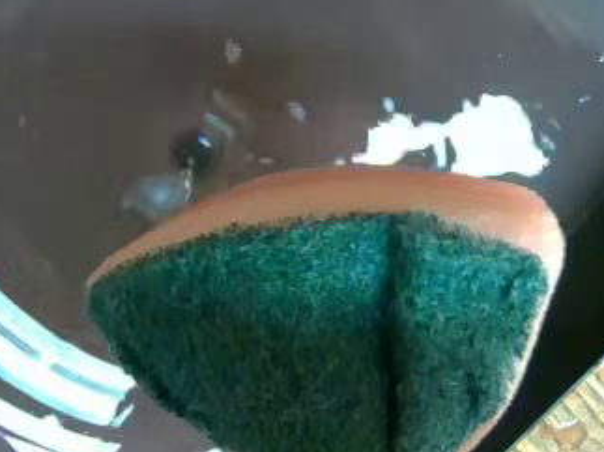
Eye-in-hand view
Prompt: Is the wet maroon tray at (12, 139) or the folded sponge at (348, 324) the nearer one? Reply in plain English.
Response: The folded sponge.

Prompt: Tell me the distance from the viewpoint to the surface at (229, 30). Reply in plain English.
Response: 141 mm, roughly.

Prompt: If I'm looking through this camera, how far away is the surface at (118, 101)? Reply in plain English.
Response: 143 mm or so.

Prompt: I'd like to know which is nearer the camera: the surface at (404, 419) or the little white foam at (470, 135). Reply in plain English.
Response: That's the surface at (404, 419).

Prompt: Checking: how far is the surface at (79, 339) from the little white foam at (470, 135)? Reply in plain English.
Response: ~112 mm

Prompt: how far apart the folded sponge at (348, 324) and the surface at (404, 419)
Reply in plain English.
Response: ~12 mm

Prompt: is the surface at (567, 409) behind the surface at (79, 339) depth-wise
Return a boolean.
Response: True

